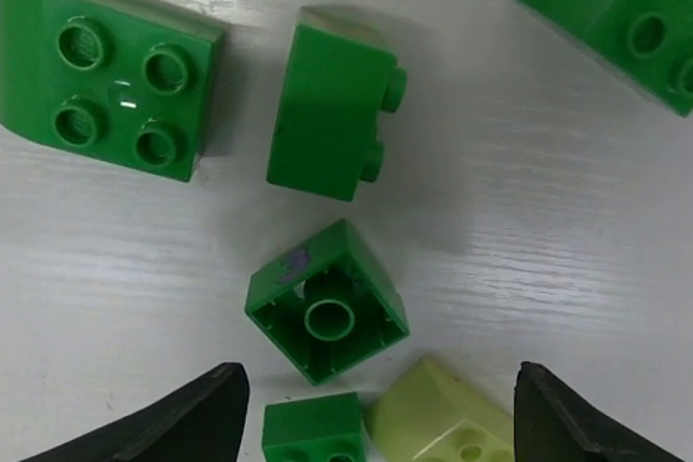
If I drag the dark green lego at (102, 68) straight toward the lime brick at (434, 427), which way does it move in the image, left or right? right
Suppose the robot wants the dark green lego at (102, 68) to leave its view as fast as possible. Should it rotate the camera left or right? right
Suppose a depth sensor's output is colored so far things are bright and near things are dark. Which of the lime brick at (434, 427) or the dark green lego at (102, 68) shows up brighter? the lime brick
